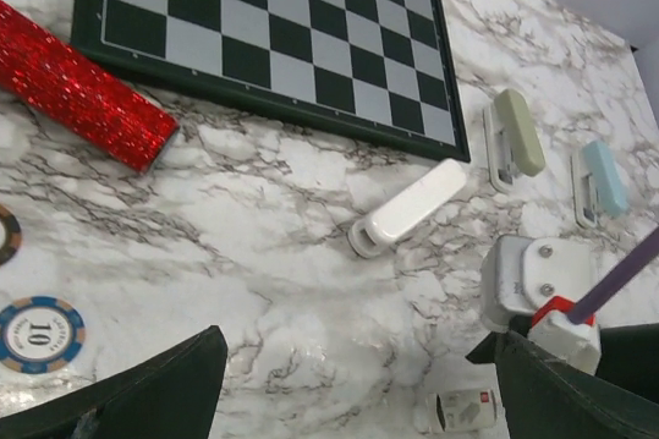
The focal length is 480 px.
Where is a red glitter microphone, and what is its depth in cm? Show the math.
Pixel: (28, 61)
Opposite edges: (44, 112), (82, 57)
Size in the image = √((82 - 44)² + (112 - 57)²) = 67 px
Real size ≈ 3.7 cm
Distance = focal length · real size / size in the image = 480 · 3.7 / 67 = 26.5 cm
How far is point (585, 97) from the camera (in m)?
0.666
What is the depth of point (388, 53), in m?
0.425
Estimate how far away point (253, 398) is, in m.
0.294
